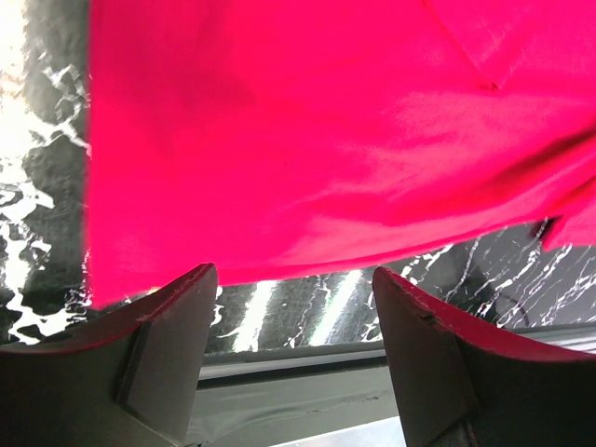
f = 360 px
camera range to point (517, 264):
37.0 centimetres
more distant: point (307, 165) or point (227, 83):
point (307, 165)
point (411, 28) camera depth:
17.7 centimetres
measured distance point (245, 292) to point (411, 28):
18.3 centimetres
